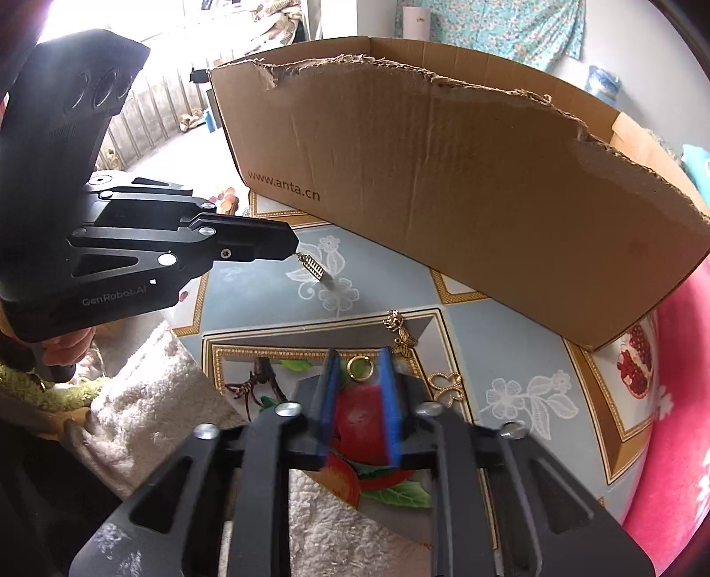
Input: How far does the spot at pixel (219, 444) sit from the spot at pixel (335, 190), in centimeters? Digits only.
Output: 14.2
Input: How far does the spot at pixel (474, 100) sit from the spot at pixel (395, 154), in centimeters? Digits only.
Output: 4.7
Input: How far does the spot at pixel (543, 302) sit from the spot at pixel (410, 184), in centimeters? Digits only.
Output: 9.4
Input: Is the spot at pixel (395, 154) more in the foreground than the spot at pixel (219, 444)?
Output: No.
